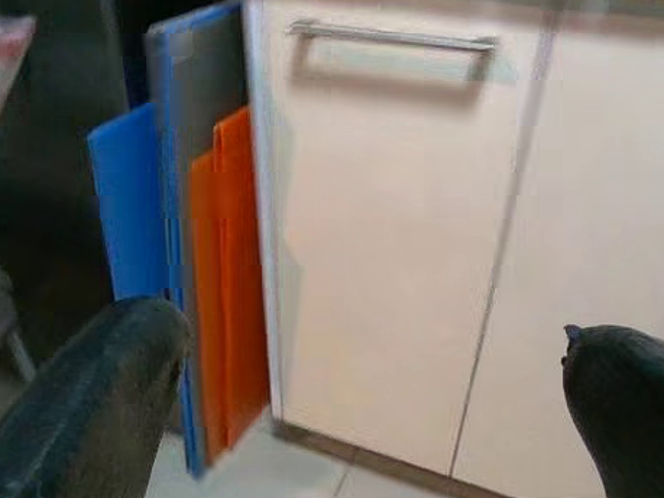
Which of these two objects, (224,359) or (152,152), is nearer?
(152,152)

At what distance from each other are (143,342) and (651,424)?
7.0 cm

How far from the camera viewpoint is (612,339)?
8.8 centimetres

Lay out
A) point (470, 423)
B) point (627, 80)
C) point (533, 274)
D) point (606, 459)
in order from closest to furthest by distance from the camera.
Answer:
point (606, 459), point (627, 80), point (533, 274), point (470, 423)

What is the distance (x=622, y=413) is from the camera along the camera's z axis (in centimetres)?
8.2

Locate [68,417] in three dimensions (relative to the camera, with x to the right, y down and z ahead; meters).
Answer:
(-0.029, 0.019, 0.064)

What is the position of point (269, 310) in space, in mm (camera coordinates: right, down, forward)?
(-90, 89, 840)

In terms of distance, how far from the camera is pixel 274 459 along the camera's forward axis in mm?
947

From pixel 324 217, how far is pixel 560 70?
12.31 inches

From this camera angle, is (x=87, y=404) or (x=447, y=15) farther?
(x=447, y=15)

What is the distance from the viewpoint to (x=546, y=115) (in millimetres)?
565

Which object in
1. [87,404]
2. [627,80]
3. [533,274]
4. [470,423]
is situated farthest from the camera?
[470,423]

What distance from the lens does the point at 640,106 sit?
52.7 centimetres

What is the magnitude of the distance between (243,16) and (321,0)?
0.290 feet

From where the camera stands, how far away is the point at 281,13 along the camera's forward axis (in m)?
0.623

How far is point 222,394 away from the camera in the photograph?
0.873 meters

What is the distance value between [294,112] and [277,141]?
47 mm

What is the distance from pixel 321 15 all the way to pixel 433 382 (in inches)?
18.89

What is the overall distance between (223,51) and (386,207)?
0.245m

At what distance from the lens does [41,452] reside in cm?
5.9

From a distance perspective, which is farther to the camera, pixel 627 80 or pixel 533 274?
pixel 533 274

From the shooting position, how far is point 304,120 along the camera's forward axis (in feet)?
2.210

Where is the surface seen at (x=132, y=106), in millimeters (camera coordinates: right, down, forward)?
(-243, -172, 722)
